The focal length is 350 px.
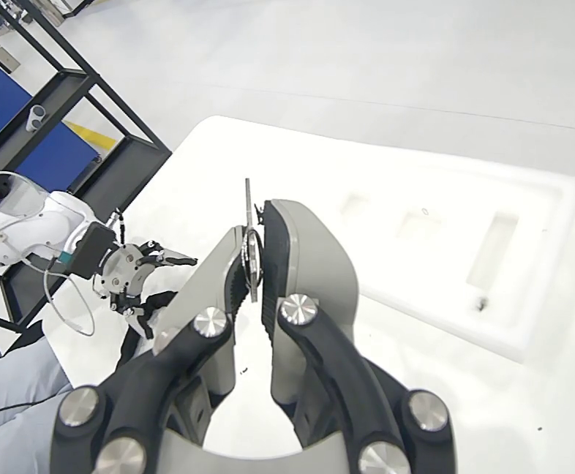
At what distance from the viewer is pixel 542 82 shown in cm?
116.1

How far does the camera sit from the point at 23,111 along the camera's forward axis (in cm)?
105.8

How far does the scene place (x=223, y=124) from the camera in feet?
2.488

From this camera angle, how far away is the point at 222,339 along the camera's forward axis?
0.082 m

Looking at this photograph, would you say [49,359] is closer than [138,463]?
No

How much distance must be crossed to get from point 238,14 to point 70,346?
8.273 ft

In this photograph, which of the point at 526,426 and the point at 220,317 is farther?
the point at 526,426

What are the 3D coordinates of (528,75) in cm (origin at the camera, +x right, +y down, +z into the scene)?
(84.0, -56.3, 119.5)

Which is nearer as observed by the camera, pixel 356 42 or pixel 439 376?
pixel 439 376

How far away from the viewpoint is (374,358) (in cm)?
41.5

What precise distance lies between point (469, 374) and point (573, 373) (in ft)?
0.304

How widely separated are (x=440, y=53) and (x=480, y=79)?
0.237 meters

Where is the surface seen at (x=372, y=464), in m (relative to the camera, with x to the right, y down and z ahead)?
(0.014, 0.037, 0.058)

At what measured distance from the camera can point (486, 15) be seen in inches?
55.69

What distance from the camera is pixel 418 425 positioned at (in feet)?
0.224

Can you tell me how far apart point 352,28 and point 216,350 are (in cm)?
201.9

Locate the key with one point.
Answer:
[248, 202]

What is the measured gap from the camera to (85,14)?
4.471 m
